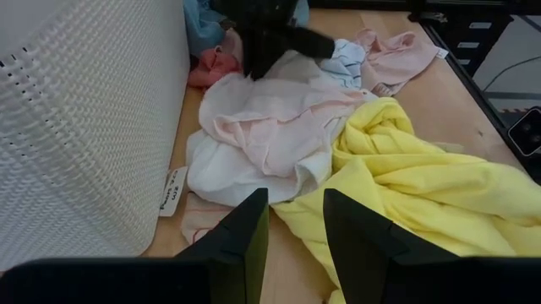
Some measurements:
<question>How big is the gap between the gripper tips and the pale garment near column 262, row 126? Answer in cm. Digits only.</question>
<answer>18.8</answer>
